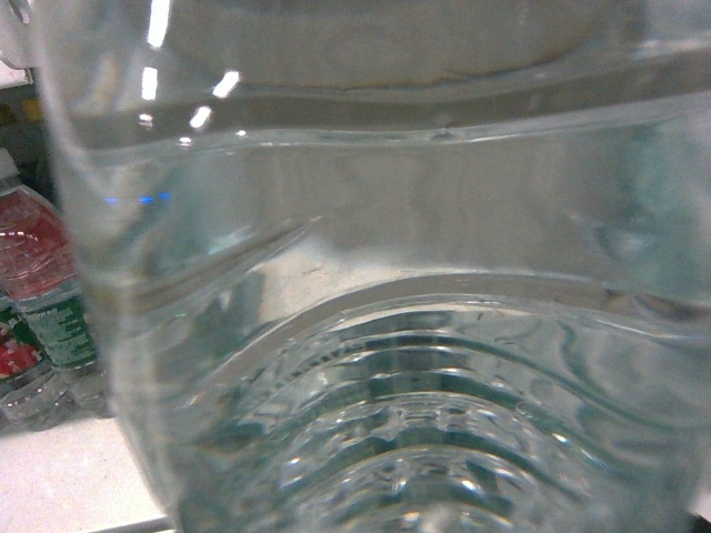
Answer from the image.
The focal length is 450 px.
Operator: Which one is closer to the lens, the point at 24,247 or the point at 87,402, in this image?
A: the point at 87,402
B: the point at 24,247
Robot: B
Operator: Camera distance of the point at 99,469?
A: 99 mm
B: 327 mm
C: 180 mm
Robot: B
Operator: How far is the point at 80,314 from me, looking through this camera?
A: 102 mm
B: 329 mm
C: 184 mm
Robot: B
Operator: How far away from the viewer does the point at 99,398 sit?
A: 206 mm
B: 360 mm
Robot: B
